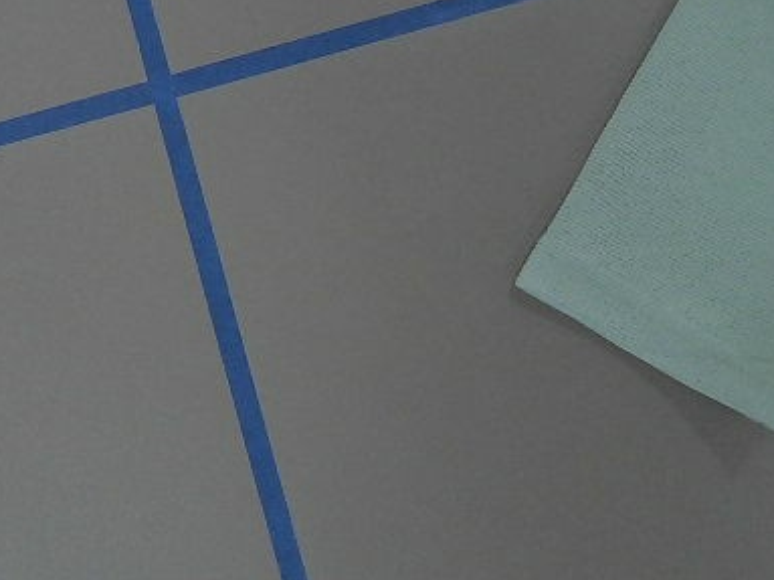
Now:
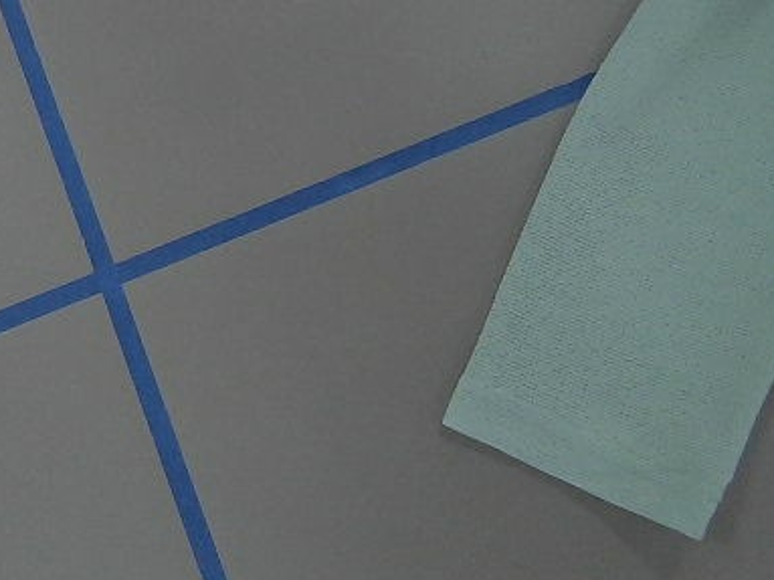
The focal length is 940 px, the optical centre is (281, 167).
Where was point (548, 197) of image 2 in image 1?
[663, 52]
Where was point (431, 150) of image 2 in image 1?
out of view
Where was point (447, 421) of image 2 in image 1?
[519, 282]
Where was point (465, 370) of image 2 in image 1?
[547, 230]
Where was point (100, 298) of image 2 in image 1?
[151, 109]
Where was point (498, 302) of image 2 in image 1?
[592, 161]
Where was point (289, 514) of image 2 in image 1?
[338, 361]
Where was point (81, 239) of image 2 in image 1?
[136, 42]
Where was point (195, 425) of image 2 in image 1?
[244, 257]
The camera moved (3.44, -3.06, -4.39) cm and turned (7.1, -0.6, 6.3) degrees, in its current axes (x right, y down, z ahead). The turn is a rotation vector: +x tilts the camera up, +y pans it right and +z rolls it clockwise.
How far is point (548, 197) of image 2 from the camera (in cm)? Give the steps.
Match in image 1: (663, 52)
Lens distortion: small
With the camera's turn undone = (663, 52) rotated by (-7.1, 0.6, -6.3) degrees = (662, 127)
Disparity in x = 662 - 548 = 114 px
Pixels from centre = 662 - 281 = 381 px
Depth = (focal length · move right - pixels from centre · move ahead) / disparity = (940 · 3.44 - 381 · (-4.39)) / 114 = (3233.6 - (-1672.59)) / 114 = 4906.19 / 114 = 43.0 cm
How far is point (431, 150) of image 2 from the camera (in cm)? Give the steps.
Match in image 1: out of view, so can't triangulate
Depth by eye ≈ 44.2 cm
